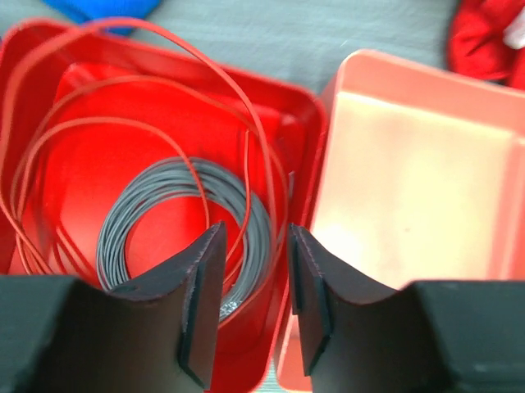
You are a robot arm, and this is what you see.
How far left/right must the TCP travel to sit in line with the grey coil (m)? Just the number. Count right as positive.
-0.066
How far does the arm still need to advance before the fingertips are even with the red tray at pixel [92, 160] (m)? Just the number.
0.083
Side offset from my fingertips to the red tray at pixel [92, 160] (m)? Just the number. Use signs: + is right.
-0.120
The grey coil: how far in front of the fingers, along the direction the hand points (m)? Just the number.
0.071
